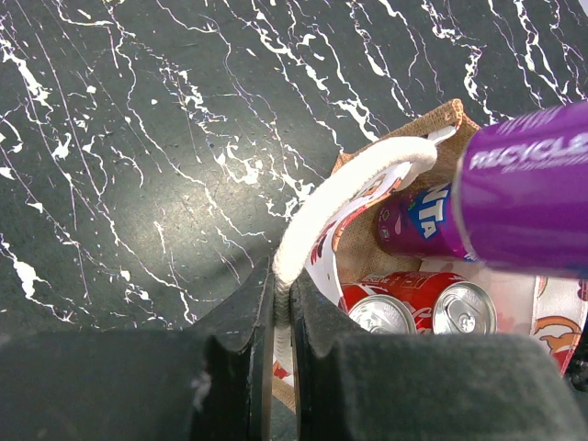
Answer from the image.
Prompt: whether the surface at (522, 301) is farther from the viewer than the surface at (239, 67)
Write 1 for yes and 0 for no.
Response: 0

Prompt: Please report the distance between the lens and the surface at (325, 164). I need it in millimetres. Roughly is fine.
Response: 347mm.

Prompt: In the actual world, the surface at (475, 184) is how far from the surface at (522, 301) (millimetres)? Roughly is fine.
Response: 174mm.

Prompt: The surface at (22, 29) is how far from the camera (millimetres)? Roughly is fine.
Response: 279mm.

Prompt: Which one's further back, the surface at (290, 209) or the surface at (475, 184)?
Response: The surface at (290, 209).

